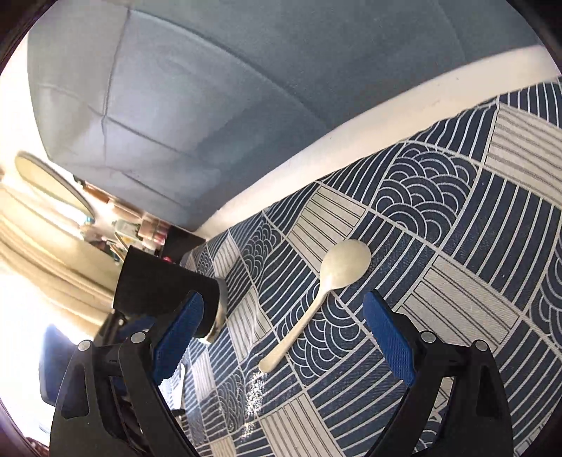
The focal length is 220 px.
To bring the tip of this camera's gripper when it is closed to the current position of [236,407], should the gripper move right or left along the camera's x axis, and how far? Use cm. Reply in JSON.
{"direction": "left", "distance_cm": 5.0}

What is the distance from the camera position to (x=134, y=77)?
0.172 metres

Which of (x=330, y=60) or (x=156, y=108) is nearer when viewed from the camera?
(x=330, y=60)

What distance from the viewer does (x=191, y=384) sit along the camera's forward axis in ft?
0.905

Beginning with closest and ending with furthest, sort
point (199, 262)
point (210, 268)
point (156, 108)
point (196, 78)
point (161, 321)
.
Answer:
1. point (161, 321)
2. point (196, 78)
3. point (156, 108)
4. point (210, 268)
5. point (199, 262)

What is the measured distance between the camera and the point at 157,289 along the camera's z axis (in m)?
0.237

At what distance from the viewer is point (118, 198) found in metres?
0.517

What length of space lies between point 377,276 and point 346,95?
0.180m

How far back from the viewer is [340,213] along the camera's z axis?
0.613ft

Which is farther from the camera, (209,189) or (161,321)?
(209,189)

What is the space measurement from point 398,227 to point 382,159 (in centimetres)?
6.8

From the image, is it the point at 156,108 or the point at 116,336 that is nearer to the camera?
the point at 116,336

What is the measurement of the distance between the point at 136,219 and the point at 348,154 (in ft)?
2.200

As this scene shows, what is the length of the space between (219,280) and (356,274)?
0.781 ft

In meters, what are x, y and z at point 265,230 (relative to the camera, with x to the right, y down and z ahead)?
(-0.019, -0.004, 0.278)

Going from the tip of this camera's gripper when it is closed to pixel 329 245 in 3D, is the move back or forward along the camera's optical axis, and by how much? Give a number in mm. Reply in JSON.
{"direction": "forward", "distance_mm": 55}

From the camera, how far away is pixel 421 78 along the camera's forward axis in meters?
0.137

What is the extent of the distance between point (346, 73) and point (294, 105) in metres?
0.070

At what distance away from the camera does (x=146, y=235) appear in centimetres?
59.7

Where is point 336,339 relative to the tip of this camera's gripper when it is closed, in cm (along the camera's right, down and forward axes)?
(4.0, 4.0, 1.1)

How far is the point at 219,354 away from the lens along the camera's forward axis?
25.1 cm

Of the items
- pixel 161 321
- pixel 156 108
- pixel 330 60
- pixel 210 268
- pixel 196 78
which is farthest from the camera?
pixel 210 268

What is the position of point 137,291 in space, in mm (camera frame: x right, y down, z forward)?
(-177, 71, 218)

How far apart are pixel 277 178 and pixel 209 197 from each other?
193mm

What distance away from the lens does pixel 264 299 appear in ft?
0.735

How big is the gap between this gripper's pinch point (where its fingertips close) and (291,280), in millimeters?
78

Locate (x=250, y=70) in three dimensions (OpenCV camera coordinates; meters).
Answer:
(-0.031, -0.166, 0.173)
